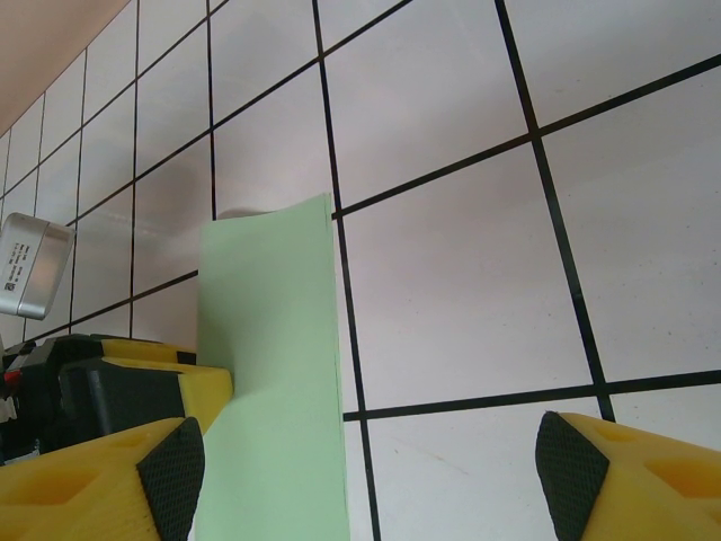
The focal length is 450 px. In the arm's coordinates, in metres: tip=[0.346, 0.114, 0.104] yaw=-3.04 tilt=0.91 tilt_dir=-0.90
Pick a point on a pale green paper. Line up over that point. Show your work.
Pale green paper: at (274, 484)
Where the gripper would land: (511, 416)
Offset right in the picture ≈ -0.124 m
Offset up in the picture ≈ -0.036 m
Picture right, in the arm's axes = (cos(yaw), sin(yaw)) = (cos(-3.04), sin(-3.04)) = (-0.995, -0.101)
Picture up, in the arm's axes = (-sin(yaw), cos(yaw)) = (0.101, -0.995)
Move = offset right × picture right + offset up × picture up = -0.124 × (-0.995, -0.101) + (-0.036) × (0.101, -0.995) = (0.120, 0.048) m
Goal = tip + move = (0.346, 0.114) + (0.120, 0.048) = (0.466, 0.162) m
Length of the move = √(0.120² + 0.048²) = 0.129 m
Lined up to begin with (within 0.02 m)? 0.129 ≥ 0.02, so no
